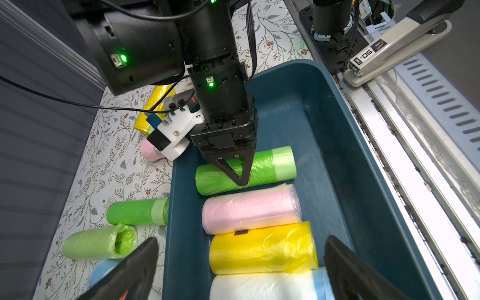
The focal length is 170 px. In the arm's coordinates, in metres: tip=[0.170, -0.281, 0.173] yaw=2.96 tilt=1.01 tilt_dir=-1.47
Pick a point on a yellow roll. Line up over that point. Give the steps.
Yellow roll: pixel (262, 249)
Where the gripper would land: (280, 243)
Error right in the picture: about -0.021 m
Error up in the picture: about -0.006 m
Picture right, in the arm's axes = (cos(yaw), sin(yaw)) = (cos(2.96), sin(2.96)) = (-0.984, 0.181)
Picture up, in the arm's axes = (-sin(yaw), cos(yaw)) = (-0.181, -0.984)
Move = error right * picture right + error up * picture up = -0.021 * (-0.984, 0.181) + (-0.006) * (-0.181, -0.984) = (0.022, 0.002) m
New position = tip + move = (0.170, -0.281) + (0.022, 0.002) = (0.192, -0.279) m
Length of the move = sqrt(0.022^2 + 0.002^2) = 0.022 m
Lined up before moving (within 0.02 m)? 0.022 >= 0.02, so no
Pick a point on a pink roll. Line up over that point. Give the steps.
Pink roll: pixel (249, 208)
Where the gripper would land: (280, 243)
Error right in the picture: about -0.033 m
Error up in the picture: about 0.036 m
Picture right, in the arm's axes = (cos(yaw), sin(yaw)) = (cos(2.96), sin(2.96)) = (-0.984, 0.181)
Picture up, in the arm's axes = (-sin(yaw), cos(yaw)) = (-0.181, -0.984)
Move = error right * picture right + error up * picture up = -0.033 * (-0.984, 0.181) + 0.036 * (-0.181, -0.984) = (0.026, -0.041) m
New position = tip + move = (0.170, -0.281) + (0.026, -0.041) = (0.196, -0.322) m
Length of the move = sqrt(0.026^2 + (-0.041)^2) = 0.049 m
Lined up before moving (within 0.02 m)? 0.049 >= 0.02, so no
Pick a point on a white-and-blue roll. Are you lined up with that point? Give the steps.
White-and-blue roll: pixel (262, 285)
Where the gripper would land: (280, 243)
Error right in the picture: about -0.025 m
Error up in the picture: about -0.038 m
Picture right, in the arm's axes = (cos(yaw), sin(yaw)) = (cos(2.96), sin(2.96)) = (-0.984, 0.181)
Picture up, in the arm's axes = (-sin(yaw), cos(yaw)) = (-0.181, -0.984)
Move = error right * picture right + error up * picture up = -0.025 * (-0.984, 0.181) + (-0.038) * (-0.181, -0.984) = (0.031, 0.033) m
New position = tip + move = (0.170, -0.281) + (0.031, 0.033) = (0.201, -0.248) m
Length of the move = sqrt(0.031^2 + 0.033^2) = 0.045 m
Lined up (within 0.02 m)? 0.045 >= 0.02, so no
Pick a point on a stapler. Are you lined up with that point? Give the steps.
Stapler: pixel (395, 44)
Where the gripper would land: (280, 243)
Error right in the picture: about 0.181 m
Error up in the picture: about 0.226 m
Picture right, in the arm's axes = (cos(yaw), sin(yaw)) = (cos(2.96), sin(2.96)) = (-0.984, 0.181)
Picture up, in the arm's axes = (-sin(yaw), cos(yaw)) = (-0.181, -0.984)
Move = error right * picture right + error up * picture up = 0.181 * (-0.984, 0.181) + 0.226 * (-0.181, -0.984) = (-0.219, -0.190) m
New position = tip + move = (0.170, -0.281) + (-0.219, -0.190) = (-0.049, -0.471) m
Length of the move = sqrt((-0.219)^2 + (-0.190)^2) = 0.290 m
Lined up (within 0.02 m)? 0.290 >= 0.02, so no
